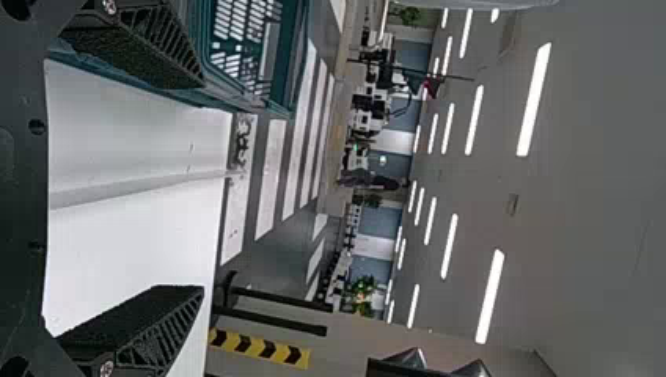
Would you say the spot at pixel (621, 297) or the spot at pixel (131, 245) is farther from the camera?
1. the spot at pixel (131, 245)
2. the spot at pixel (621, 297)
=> 2
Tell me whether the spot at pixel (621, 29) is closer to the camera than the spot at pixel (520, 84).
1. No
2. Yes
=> 2
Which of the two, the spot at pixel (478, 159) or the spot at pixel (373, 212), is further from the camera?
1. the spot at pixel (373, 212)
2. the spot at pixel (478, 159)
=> 1
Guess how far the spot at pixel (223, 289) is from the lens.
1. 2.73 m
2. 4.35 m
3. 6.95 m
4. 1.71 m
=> 1
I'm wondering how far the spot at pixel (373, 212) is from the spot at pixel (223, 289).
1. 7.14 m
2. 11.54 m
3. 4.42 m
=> 2
